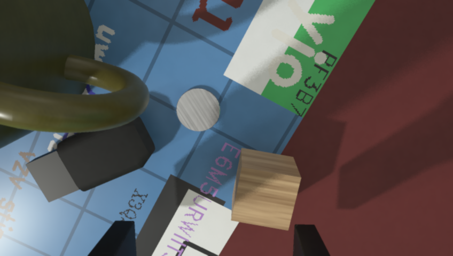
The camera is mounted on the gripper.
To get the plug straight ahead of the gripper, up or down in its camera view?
Head up to aim at the plug.
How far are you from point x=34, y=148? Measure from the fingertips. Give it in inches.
Around 3.8 inches, I'd say.
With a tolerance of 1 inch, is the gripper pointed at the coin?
No
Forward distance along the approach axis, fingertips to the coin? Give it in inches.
That'd be 0.8 inches.
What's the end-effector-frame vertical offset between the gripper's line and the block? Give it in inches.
Looks like 1.0 inches up.
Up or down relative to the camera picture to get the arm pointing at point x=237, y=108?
Needs to go up.
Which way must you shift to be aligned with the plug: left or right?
The answer is left.
